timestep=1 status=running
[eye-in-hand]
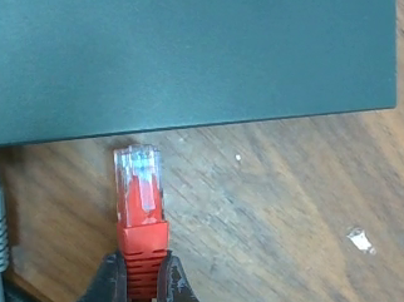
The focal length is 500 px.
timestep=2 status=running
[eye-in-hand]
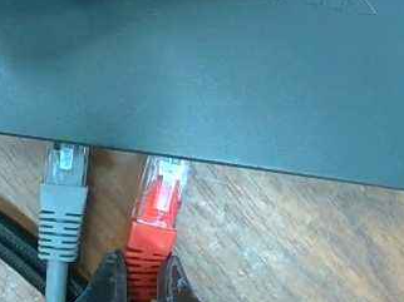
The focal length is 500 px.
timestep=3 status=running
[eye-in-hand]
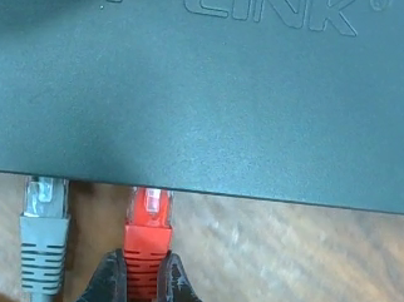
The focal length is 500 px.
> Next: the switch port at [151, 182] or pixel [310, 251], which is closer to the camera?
The switch port at [151, 182]
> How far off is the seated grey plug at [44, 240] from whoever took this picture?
13.1 centimeters
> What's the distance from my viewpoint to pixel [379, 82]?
13.5 centimeters
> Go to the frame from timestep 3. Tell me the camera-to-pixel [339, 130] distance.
13.3 centimeters
